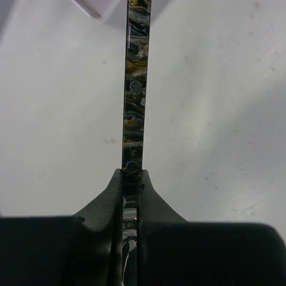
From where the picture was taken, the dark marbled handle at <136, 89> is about 10.9 cm away.
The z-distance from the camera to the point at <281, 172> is 22.7 cm.
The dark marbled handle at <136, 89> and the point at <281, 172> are 19.1 cm apart.
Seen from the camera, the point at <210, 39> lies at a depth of 23.3 cm.
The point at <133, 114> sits 11.2 cm from the camera.
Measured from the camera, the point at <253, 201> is 24.5 cm away.
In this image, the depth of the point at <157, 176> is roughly 29.2 cm.
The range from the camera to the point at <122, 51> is 28.0 cm.
